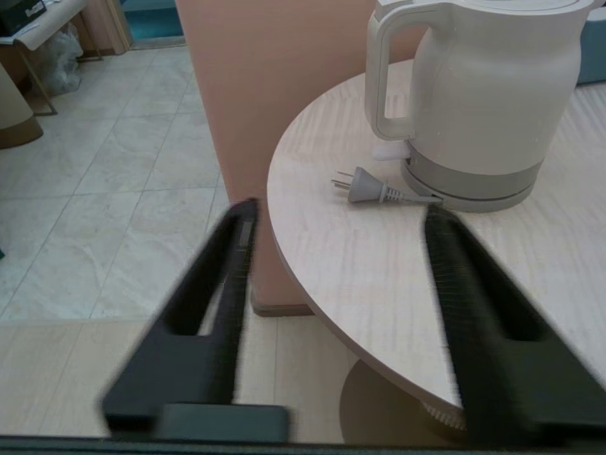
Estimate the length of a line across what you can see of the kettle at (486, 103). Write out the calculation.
Real size ≈ 17.7 cm
Edges: (365, 75), (559, 120)
Apparent size = sqrt((559 - 365)^2 + (120 - 75)^2) = 199 px
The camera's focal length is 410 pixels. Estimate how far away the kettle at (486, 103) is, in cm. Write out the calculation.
Distance = focal length * real size / apparent size = 410 * 17.7 / 199 = 36.5 cm
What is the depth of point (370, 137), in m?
0.52
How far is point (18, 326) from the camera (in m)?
1.27
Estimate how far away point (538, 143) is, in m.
0.37
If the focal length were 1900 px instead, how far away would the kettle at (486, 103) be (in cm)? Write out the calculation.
Distance = focal length * real size / apparent size = 1900 * 17.7 / 199 = 169.0 cm
